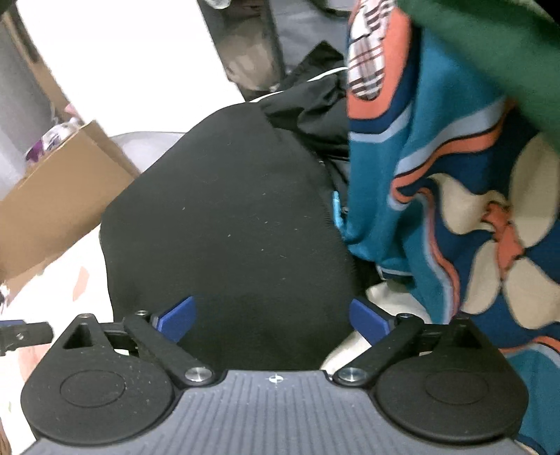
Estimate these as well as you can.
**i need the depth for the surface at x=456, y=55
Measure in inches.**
Roughly 2.4 inches

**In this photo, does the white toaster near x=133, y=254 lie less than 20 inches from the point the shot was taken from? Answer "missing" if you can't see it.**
missing

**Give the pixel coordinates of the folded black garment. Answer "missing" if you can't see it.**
x=228, y=223

